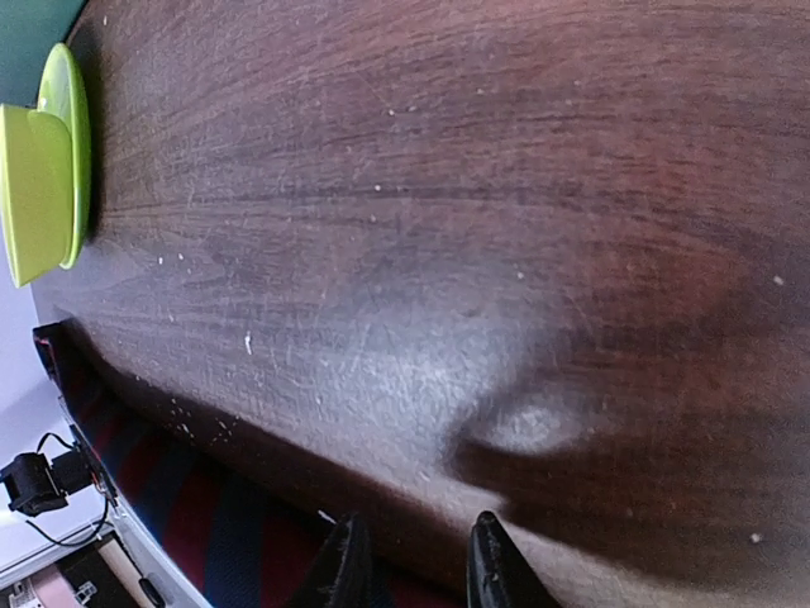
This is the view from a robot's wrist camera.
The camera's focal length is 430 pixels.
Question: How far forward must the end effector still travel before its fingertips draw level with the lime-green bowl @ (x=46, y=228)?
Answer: about 10.8 centimeters

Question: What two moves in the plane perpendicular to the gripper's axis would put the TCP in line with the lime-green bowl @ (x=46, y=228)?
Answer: left: 19.8 centimeters; up: 5.5 centimeters

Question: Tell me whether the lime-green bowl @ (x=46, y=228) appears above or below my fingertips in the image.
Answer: above

